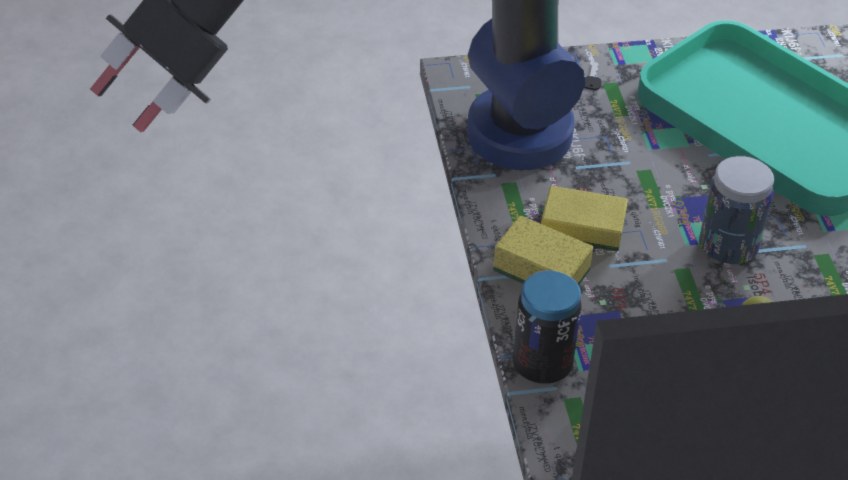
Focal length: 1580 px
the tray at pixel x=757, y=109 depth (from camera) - 1.99 m.
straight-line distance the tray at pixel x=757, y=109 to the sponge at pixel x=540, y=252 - 0.42 m.
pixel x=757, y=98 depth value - 2.00 m.
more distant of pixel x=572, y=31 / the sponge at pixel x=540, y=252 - Pixel x=572, y=31.
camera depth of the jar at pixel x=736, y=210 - 1.73 m.
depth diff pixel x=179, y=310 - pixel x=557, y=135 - 0.74 m.
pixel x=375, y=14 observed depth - 3.22 m.
